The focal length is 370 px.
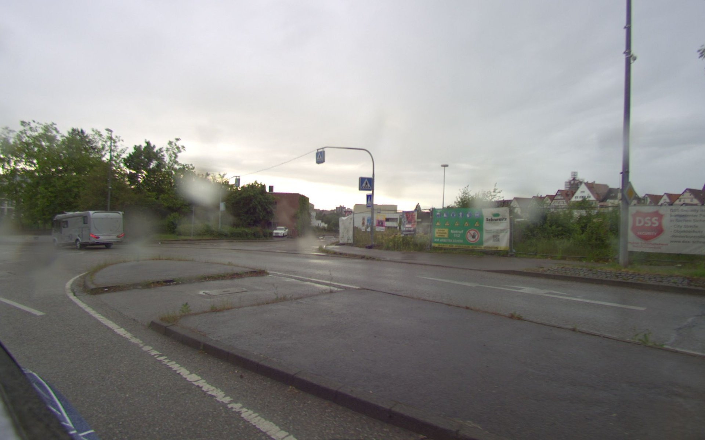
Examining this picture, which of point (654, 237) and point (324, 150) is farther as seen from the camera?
point (324, 150)

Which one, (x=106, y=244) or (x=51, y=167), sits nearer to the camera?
(x=106, y=244)

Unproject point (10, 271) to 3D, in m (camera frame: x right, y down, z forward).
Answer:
(-12.68, 1.94, 13.80)

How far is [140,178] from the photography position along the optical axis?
1538 inches

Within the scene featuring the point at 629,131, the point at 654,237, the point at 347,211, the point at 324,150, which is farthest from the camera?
the point at 347,211

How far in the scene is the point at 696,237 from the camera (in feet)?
37.4

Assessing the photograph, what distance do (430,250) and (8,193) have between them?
52.8 meters

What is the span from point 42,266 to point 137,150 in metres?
28.5

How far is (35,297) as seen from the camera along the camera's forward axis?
808cm

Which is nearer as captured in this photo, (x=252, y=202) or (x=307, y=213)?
(x=252, y=202)

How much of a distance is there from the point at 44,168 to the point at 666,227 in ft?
171

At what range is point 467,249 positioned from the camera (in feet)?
51.4

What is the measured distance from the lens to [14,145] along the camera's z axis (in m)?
51.0

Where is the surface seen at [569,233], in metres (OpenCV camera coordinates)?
(10.07, 0.62, 16.59)

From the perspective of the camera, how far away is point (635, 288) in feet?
25.7

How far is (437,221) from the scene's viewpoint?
54.6 feet

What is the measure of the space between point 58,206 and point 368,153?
1474 inches

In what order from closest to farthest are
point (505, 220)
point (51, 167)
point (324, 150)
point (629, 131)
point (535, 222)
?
point (629, 131)
point (505, 220)
point (535, 222)
point (324, 150)
point (51, 167)

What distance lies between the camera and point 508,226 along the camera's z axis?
14.7 meters

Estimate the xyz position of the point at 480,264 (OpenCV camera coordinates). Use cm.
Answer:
(454, 150, 1247)

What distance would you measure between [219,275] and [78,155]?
42.9m

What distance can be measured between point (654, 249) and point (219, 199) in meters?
39.3

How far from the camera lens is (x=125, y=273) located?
423 inches
